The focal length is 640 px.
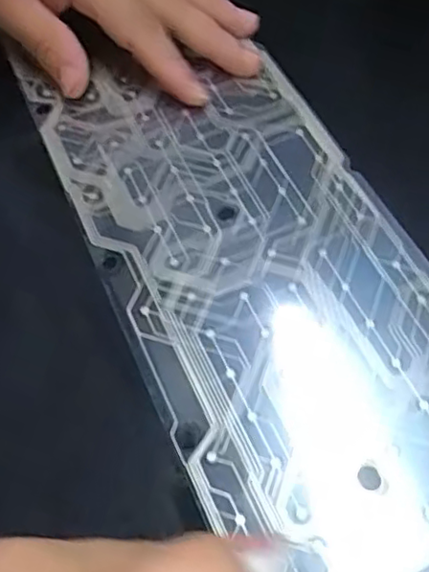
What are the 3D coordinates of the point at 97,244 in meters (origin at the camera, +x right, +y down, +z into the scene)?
(-0.049, -0.017, 0.275)

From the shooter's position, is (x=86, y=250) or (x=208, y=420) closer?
(x=208, y=420)

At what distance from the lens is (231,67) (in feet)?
1.06

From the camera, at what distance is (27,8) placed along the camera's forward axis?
315 millimetres

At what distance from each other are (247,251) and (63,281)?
76 millimetres

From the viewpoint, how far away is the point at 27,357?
9.37 inches

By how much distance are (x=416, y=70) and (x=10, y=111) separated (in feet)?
0.73

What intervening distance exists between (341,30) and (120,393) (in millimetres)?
271

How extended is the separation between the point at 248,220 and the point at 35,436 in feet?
0.40

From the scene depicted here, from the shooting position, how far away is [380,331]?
0.788 ft

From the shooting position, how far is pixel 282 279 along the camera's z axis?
25.8 centimetres

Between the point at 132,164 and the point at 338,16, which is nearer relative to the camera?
the point at 132,164

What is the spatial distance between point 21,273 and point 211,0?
0.570 feet

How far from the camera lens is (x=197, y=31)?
1.058ft

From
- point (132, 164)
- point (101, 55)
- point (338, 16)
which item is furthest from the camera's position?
point (338, 16)

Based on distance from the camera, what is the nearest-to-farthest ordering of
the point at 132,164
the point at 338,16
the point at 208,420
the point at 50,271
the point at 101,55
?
the point at 208,420 → the point at 50,271 → the point at 132,164 → the point at 101,55 → the point at 338,16

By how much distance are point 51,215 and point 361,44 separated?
219mm

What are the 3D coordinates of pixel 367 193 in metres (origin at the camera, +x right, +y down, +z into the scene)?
(0.068, -0.041, 0.279)

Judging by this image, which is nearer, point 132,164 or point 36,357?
point 36,357

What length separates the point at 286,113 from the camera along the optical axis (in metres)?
0.31

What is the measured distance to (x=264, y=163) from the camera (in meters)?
0.29

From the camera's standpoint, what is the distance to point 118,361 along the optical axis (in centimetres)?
24.1

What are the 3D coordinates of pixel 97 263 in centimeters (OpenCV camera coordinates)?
(-4.8, -0.9, 27.0)
